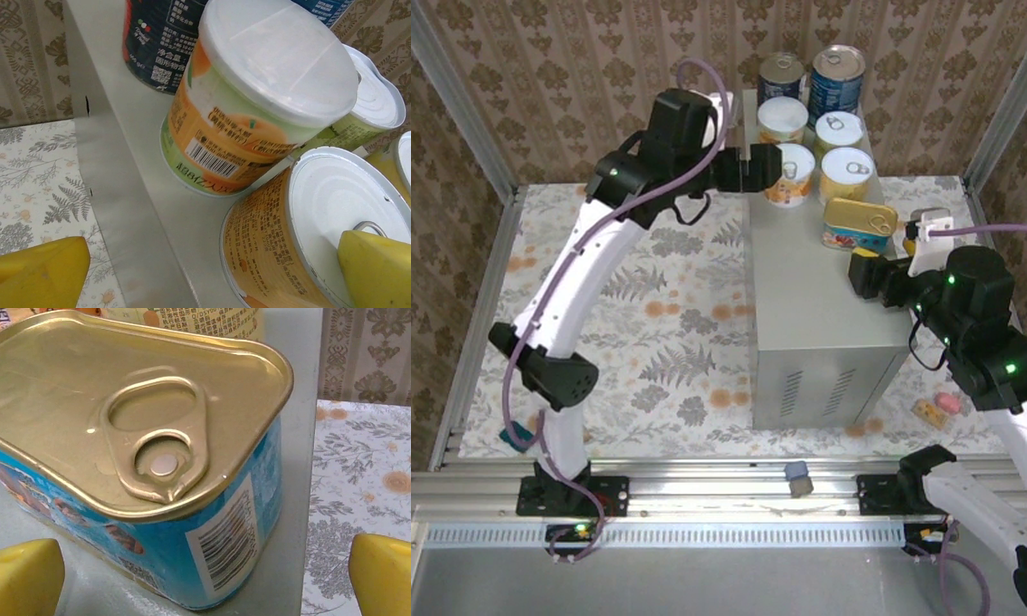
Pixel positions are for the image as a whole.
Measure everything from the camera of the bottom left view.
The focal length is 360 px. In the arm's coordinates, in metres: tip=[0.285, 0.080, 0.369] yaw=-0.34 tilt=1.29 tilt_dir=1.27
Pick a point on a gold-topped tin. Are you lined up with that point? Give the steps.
Gold-topped tin: at (118, 446)
Spot straight below the gripper: (207, 553)
Gap right in the image ≈ -0.011 m
Gap up in the image ≈ 0.000 m
Image right, in the arm's axes = (cos(yaw), sin(yaw)) = (cos(-0.34), sin(-0.34)) = (0.943, -0.333)
Image up, in the arm's axes = (-sin(yaw), cos(yaw)) = (0.333, 0.943)
Move = gap right × image right + gap up × image up = -0.011 × (0.943, -0.333) + 0.000 × (0.333, 0.943) = (-0.010, 0.004) m
New position = tip + move = (0.285, 0.080) + (-0.010, 0.004) = (0.275, 0.084) m
Length of the move = √((-0.010)² + 0.004²) = 0.011 m
Lined up (within 0.02 m)? 0.011 < 0.02, so yes
